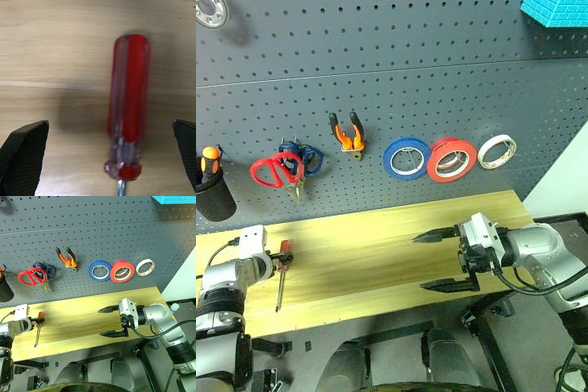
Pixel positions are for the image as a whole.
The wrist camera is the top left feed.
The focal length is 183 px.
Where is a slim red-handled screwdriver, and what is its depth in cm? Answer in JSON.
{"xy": [128, 105], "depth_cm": 10.1}
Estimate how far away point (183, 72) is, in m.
0.118
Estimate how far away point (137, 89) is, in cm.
10.2
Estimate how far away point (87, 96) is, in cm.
11.8
